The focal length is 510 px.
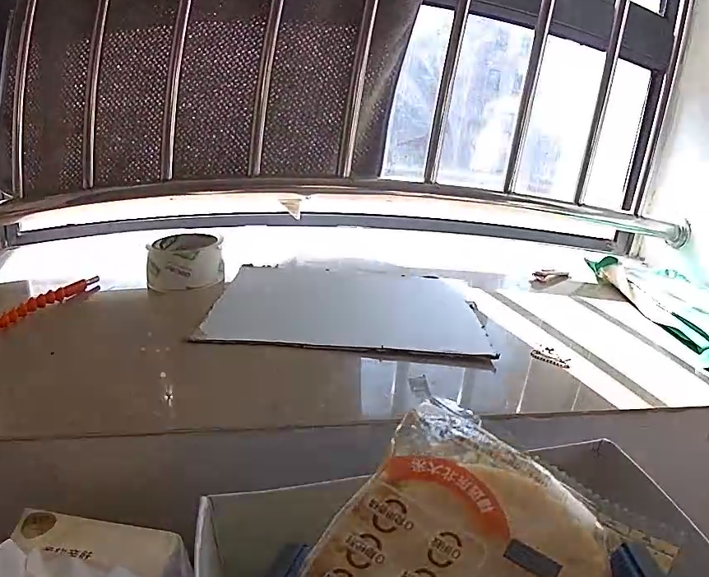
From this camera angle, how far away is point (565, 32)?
69.6 cm

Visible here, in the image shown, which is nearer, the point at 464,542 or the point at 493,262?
the point at 464,542

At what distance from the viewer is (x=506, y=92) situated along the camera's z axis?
0.716 m

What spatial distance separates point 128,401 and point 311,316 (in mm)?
200

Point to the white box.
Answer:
(680, 504)

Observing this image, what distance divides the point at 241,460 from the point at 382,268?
381mm

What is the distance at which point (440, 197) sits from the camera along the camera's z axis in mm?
746

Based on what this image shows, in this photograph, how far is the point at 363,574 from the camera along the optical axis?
9.3 cm

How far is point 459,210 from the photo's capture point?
2.841ft

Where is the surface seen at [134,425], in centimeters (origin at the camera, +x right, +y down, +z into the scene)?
(-15.8, 8.5, 32.4)

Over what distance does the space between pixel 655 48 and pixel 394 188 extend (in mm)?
578

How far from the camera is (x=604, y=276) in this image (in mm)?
724

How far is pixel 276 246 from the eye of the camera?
73.0cm

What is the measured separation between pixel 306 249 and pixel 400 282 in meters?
0.180

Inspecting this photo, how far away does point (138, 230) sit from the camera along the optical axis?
80.5 centimetres

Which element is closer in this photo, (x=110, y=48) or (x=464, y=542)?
(x=464, y=542)

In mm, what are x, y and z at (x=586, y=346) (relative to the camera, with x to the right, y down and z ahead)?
(243, 55, 491)

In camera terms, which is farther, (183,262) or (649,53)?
(649,53)
